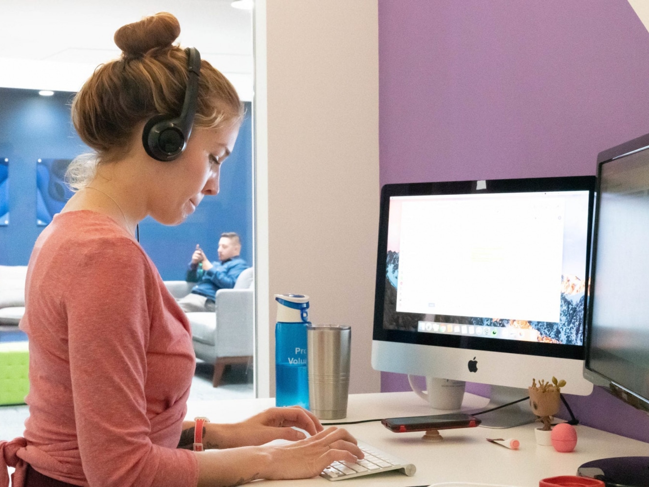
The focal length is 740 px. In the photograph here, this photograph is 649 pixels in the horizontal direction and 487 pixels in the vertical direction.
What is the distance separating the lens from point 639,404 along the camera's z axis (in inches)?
39.0

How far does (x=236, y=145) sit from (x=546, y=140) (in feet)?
4.65

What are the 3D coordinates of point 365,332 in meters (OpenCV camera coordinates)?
(0.13, 0.28, 2.34)

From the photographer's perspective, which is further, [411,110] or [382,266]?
[411,110]

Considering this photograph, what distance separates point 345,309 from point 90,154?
51.5 inches

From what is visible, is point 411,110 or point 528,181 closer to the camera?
point 528,181

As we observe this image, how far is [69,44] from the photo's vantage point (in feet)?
11.3

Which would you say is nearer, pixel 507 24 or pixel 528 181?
pixel 528 181

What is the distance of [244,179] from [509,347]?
1730 mm

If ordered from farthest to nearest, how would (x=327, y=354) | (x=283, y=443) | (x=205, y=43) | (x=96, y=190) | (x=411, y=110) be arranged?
(x=205, y=43), (x=411, y=110), (x=327, y=354), (x=283, y=443), (x=96, y=190)

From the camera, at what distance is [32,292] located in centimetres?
96

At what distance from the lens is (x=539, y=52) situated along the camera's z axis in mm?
1645

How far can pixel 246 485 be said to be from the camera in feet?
3.50

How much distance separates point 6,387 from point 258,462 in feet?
10.6

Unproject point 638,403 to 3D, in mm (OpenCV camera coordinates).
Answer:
(429, 218, 992)

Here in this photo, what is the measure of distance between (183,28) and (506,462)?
2.67 metres

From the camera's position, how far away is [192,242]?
11.7 feet

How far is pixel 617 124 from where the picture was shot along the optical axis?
55.5 inches

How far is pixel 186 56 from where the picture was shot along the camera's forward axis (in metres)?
1.08

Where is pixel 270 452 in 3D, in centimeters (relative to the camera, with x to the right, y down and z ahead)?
(-8, 31, 109)

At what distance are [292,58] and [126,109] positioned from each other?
1329mm

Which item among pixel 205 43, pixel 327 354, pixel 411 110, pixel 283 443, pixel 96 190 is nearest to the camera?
pixel 96 190

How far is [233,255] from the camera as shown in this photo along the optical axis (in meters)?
3.25
